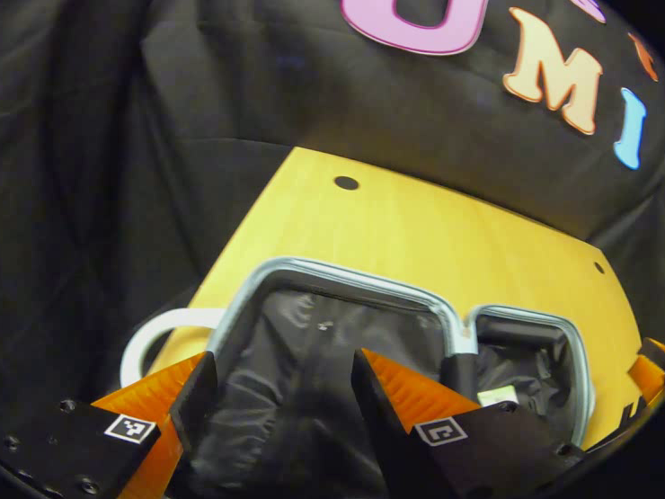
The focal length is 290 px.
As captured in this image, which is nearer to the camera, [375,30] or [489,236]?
[375,30]

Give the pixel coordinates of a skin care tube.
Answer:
[497,396]

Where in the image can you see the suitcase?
(342, 276)

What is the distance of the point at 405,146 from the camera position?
599 millimetres

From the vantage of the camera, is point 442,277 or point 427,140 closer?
point 442,277

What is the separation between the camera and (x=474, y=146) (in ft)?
1.91

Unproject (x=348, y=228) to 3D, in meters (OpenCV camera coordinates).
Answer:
(0.025, -0.037, 0.450)

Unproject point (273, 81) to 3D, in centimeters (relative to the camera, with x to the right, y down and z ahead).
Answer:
(-10.8, -39.3, 48.9)

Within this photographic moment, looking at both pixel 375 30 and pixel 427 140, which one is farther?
pixel 427 140

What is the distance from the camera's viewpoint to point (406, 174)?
65.6 cm

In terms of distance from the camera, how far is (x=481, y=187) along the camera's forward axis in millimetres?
662

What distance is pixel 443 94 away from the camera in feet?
1.62

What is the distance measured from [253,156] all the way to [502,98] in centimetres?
59.7

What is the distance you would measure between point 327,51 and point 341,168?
0.29 m

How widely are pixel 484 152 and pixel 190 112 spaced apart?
69.3cm

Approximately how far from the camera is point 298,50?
0.44 m

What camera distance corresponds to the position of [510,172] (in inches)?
24.30

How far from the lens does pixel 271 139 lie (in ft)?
1.97

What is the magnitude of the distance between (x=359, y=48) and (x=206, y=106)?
14.07 inches
